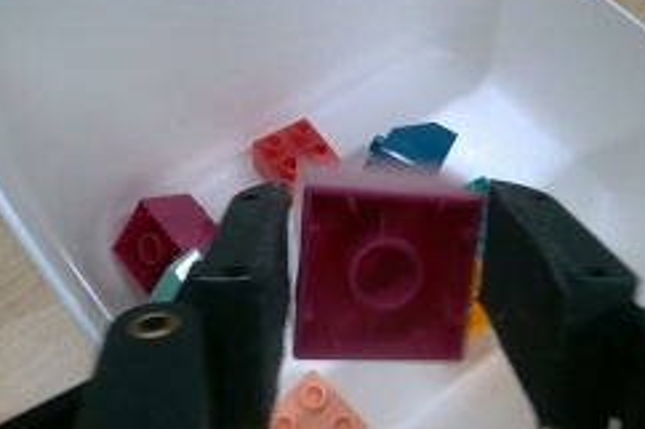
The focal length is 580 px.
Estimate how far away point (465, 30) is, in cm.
32.8
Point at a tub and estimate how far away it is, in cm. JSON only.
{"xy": [33, 65], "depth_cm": 17.0}
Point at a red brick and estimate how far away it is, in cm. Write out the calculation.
Pixel: (294, 153)
Opposite edges: (257, 171), (323, 136)
Apparent span = sqrt((323 - 257)**2 + (171 - 136)**2) = 75 px
Real span ~ 3.6 cm
Distance = focal length * real span / apparent span = 580 * 3.6 / 75 = 27.8 cm
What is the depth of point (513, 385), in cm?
25.7
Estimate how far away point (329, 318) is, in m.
0.10
